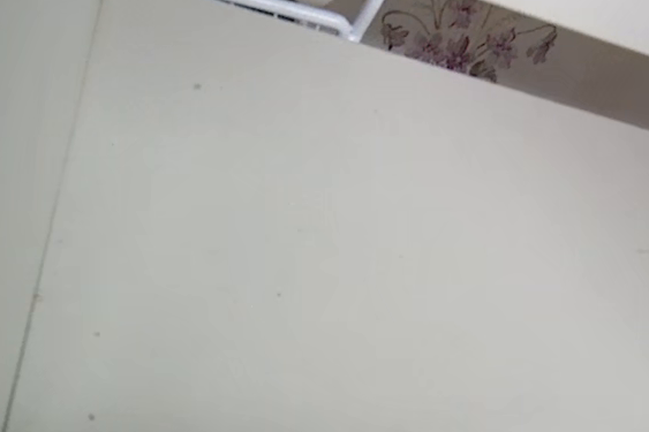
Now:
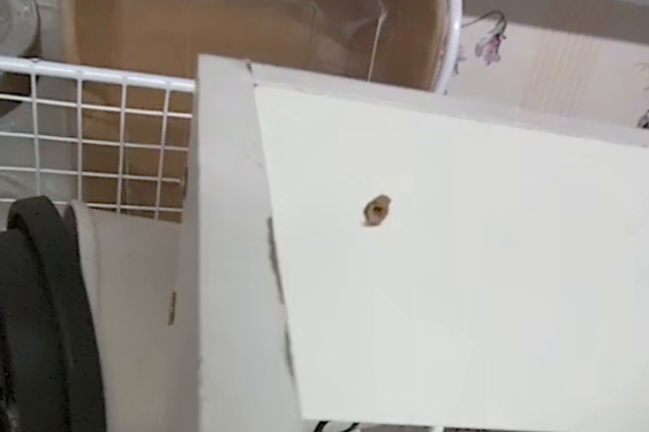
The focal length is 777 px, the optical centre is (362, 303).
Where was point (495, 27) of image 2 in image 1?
out of view
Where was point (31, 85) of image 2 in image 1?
out of view
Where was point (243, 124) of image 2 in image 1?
out of view
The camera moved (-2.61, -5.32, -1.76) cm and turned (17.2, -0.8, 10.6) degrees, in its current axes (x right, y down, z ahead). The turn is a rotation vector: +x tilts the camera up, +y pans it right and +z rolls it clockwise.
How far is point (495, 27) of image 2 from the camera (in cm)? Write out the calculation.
Match in image 1: out of view, so can't triangulate
Estimated depth ≈ 40.2 cm
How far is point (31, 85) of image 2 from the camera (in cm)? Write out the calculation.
Match in image 1: out of view, so can't triangulate
Estimated depth ≈ 23.9 cm
